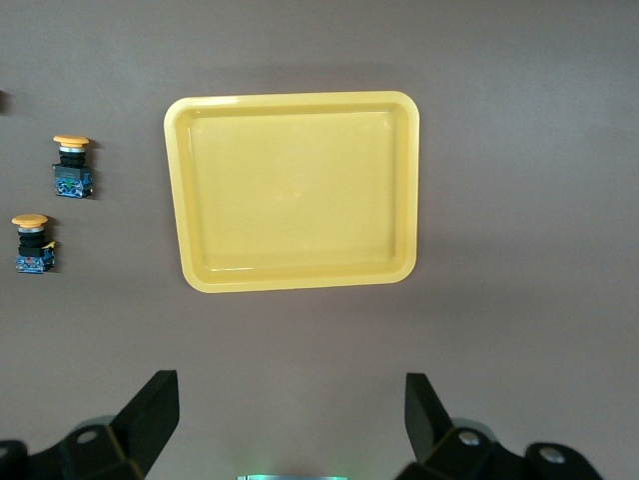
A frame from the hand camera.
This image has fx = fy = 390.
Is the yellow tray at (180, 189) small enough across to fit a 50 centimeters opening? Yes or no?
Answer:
Yes.
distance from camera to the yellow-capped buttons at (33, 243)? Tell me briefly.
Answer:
52.2 centimeters or so.
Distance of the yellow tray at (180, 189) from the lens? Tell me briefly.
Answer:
I'd estimate 51.3 centimeters.
